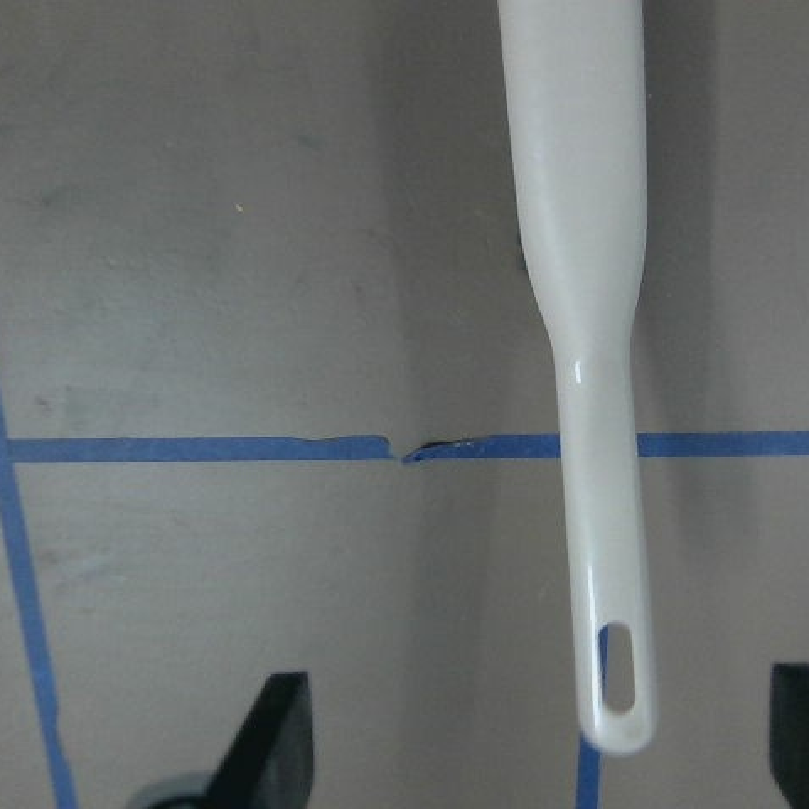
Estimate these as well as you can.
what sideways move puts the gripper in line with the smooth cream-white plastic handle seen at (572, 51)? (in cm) Should be 1.4 centimetres right.
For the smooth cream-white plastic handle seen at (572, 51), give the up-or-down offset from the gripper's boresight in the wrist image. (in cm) 15.1 centimetres up in the wrist view.
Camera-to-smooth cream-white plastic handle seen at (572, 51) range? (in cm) About 22.1 centimetres.
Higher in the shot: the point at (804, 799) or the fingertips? The fingertips are higher in the shot.
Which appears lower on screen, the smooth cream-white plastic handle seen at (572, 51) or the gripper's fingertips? In the picture, the gripper's fingertips appear lower than the smooth cream-white plastic handle seen at (572, 51).
